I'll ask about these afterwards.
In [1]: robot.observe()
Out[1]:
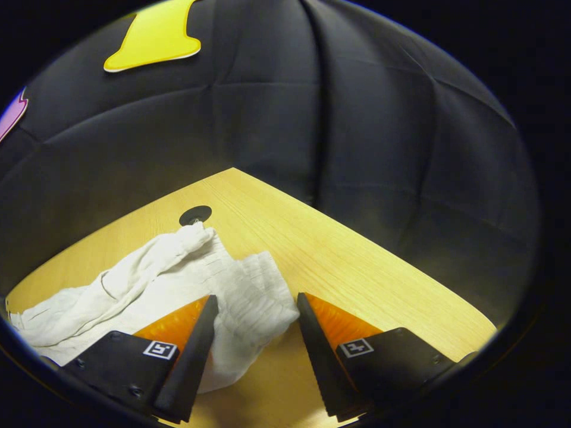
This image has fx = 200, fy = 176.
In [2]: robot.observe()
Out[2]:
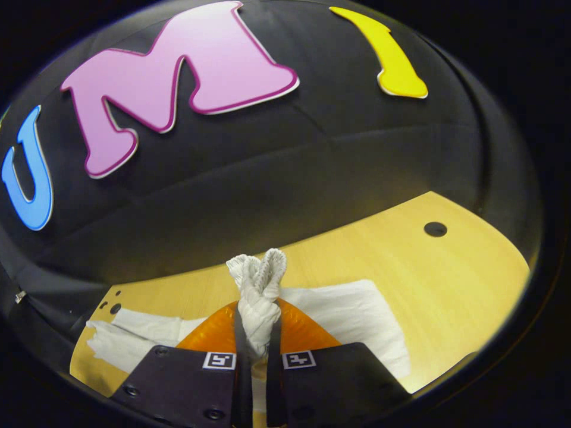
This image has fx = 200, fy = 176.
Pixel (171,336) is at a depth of 22.0 centimeters.
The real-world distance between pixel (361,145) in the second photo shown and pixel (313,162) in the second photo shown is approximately 10.0 centimeters.
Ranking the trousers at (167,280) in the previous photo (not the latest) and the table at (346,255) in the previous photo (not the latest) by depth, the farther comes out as the table.
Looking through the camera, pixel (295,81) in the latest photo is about 20.8 centimeters away.
